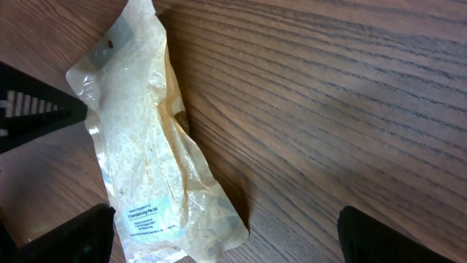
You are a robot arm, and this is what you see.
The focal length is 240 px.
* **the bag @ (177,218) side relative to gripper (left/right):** Left
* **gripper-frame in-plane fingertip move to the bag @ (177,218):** Left: 4.0 centimetres, down: 6.0 centimetres
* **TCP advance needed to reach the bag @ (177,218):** 5.9 centimetres
